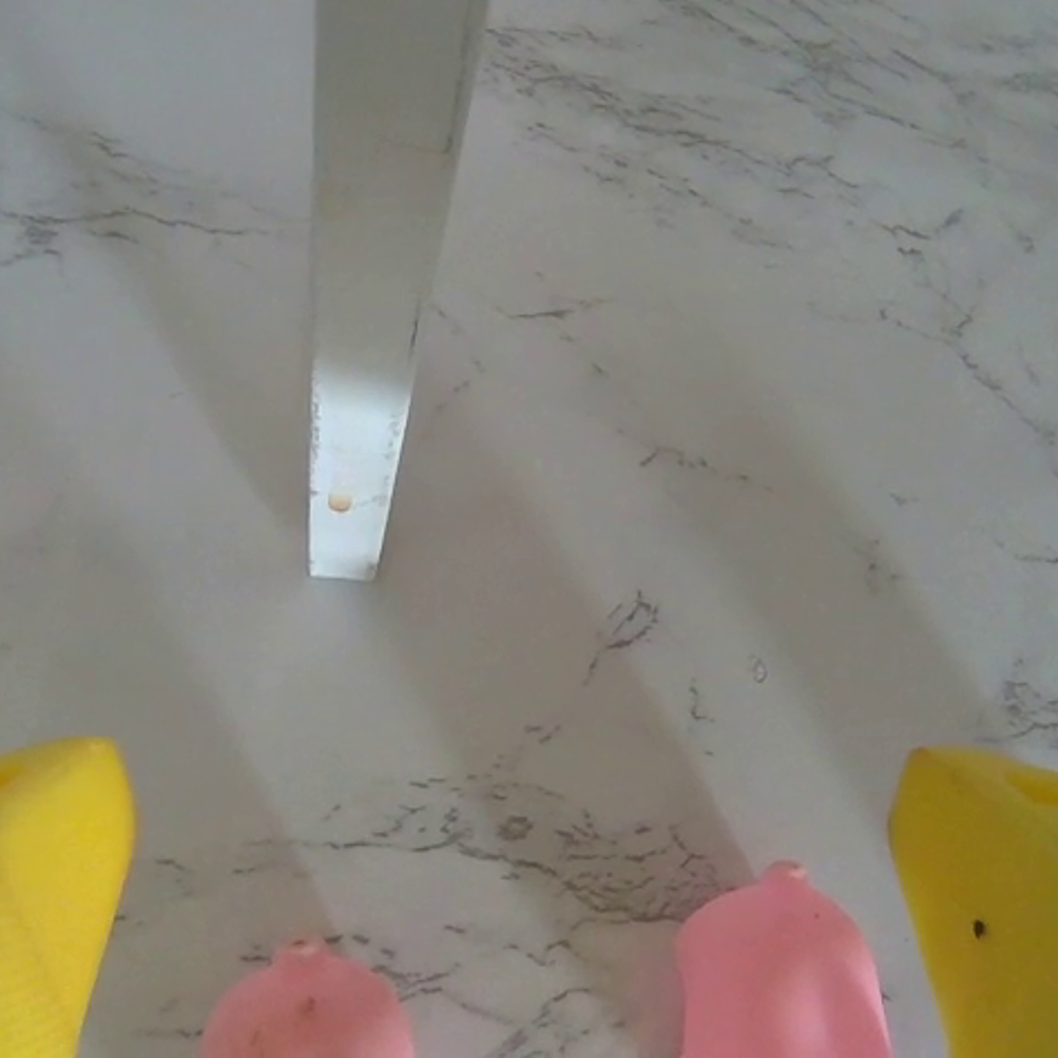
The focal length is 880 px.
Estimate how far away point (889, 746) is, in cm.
17.1
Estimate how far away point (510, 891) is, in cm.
14.6
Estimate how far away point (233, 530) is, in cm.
15.9
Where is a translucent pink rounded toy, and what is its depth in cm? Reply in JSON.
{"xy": [777, 963], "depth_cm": 12.7}
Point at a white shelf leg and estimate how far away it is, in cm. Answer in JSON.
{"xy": [396, 43], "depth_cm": 6.3}
